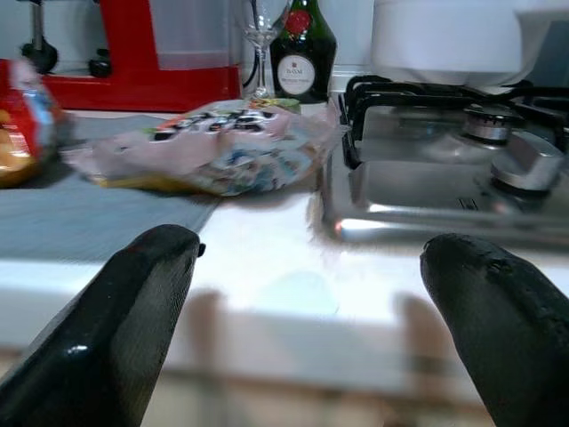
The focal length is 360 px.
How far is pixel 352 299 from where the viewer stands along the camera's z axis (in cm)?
13.1

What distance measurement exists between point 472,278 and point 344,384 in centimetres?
6.4

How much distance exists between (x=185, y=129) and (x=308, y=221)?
7.5 cm

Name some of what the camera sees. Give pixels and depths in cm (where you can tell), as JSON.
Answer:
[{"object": "red-wrapped packet", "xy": [22, 120], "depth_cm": 21.8}, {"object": "clear snack bag", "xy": [213, 148]}, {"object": "gas hob", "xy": [444, 170]}]

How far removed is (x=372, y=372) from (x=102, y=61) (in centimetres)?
49.5

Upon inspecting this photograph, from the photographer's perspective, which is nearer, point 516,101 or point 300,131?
point 300,131

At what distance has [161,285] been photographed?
3.03 inches

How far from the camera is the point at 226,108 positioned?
205 millimetres

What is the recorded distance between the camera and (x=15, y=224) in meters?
0.177

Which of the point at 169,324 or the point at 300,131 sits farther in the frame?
the point at 300,131

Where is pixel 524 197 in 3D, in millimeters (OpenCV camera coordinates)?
(117, -6, 174)

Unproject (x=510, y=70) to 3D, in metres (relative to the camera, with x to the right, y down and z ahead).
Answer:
(0.226, -0.137, 0.358)

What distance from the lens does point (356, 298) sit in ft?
0.430

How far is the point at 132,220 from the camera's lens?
18.1 centimetres

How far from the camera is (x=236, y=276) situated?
145 mm

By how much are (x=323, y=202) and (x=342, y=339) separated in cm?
8.2

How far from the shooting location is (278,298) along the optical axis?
0.438ft

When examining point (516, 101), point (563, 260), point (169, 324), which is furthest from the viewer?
point (516, 101)
